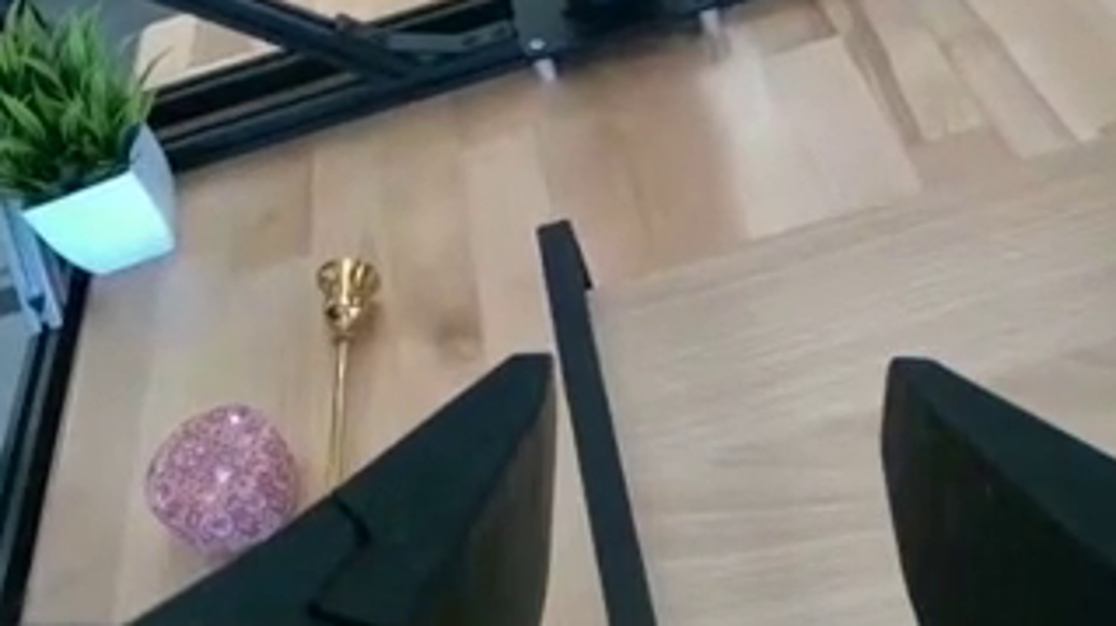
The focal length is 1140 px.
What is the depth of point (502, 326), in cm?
57.8
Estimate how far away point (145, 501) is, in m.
0.55
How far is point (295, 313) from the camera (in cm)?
61.9
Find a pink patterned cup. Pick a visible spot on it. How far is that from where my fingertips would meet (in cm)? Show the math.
Where the fingertips would meet: at (735, 406), depth ≈ 10.9 cm
Pink patterned cup: at (222, 470), depth ≈ 50.5 cm
Ahead = object depth − fingertip depth = 50.5 − 10.9 = 39.6 cm
Right of the fingertips ≈ -19.0 cm
Down from the fingertips ≈ 9.6 cm
Straight-line distance = √(ahead² + right² + down²) = √(39.6² + (-19.0)² + 9.6²) = 45.0 cm
